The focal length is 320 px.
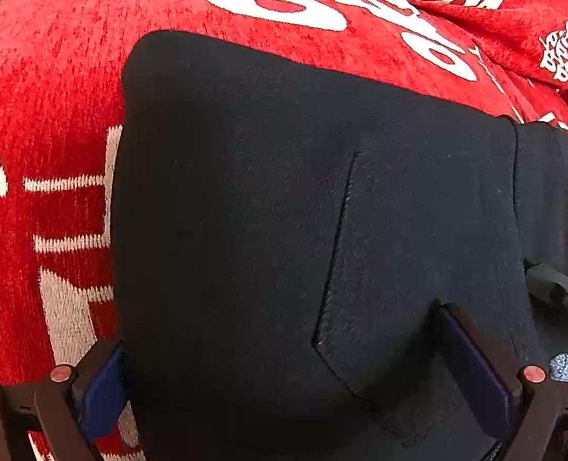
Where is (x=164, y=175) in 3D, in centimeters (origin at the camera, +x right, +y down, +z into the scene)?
(-3.4, -1.5, 8.7)

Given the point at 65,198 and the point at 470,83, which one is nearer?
the point at 65,198

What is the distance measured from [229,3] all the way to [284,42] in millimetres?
58

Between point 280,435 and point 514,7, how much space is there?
628 millimetres

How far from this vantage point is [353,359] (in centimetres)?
9.6

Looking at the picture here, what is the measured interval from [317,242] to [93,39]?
0.569 ft

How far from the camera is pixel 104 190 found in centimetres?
11.8

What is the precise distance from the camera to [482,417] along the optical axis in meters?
0.07

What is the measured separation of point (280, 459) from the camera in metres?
0.08

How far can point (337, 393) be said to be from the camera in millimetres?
92

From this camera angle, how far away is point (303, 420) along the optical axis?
0.09m

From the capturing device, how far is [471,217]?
0.13m

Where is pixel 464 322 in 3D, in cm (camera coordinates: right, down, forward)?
(6.0, 3.2, 9.2)

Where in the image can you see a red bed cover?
(8, 91)

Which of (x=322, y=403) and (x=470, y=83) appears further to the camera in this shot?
(x=470, y=83)

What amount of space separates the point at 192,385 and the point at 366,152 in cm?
9.8

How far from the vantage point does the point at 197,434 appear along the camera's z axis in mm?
83
